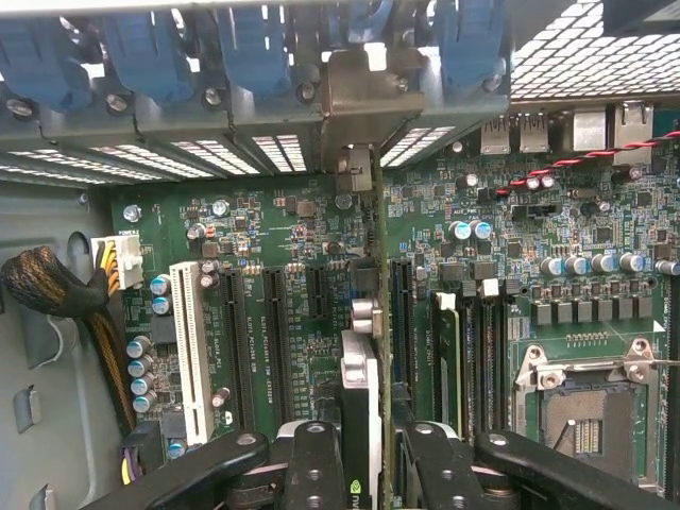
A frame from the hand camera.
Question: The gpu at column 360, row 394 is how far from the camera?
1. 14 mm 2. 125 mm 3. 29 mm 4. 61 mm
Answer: 2

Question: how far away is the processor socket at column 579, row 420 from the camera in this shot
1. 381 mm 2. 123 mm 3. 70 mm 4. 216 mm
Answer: 4

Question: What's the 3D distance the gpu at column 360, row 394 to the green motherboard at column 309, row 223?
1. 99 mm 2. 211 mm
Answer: 1

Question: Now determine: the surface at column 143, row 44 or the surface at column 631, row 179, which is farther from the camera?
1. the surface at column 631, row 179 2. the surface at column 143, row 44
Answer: 1

